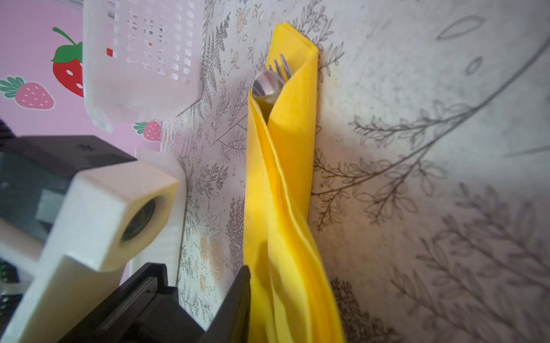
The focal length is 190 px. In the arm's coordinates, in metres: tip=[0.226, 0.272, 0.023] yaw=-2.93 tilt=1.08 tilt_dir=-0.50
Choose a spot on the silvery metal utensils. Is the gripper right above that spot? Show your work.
Silvery metal utensils: at (269, 79)
Spot straight below the gripper: (291, 270)
Offset right in the picture ≈ 0.007 m, ignoring height (the point only appears left of the landing spot because of the viewpoint)
Offset up in the picture ≈ 0.093 m
Picture right, in the arm's axes = (cos(yaw), sin(yaw)) = (cos(-2.93), sin(-2.93)) = (-0.978, -0.210)
Picture up, in the arm's axes = (-sin(yaw), cos(yaw)) = (0.210, -0.978)
Move = offset right × picture right + offset up × picture up = 0.007 × (-0.978, -0.210) + 0.093 × (0.210, -0.978) = (0.013, -0.092) m
New position = tip + move = (0.226, 0.272) + (0.013, -0.092) = (0.239, 0.180) m
Length of the move = √(0.013² + (-0.092)²) = 0.093 m
Lined up (within 0.02 m)? 0.093 ≥ 0.02, so no
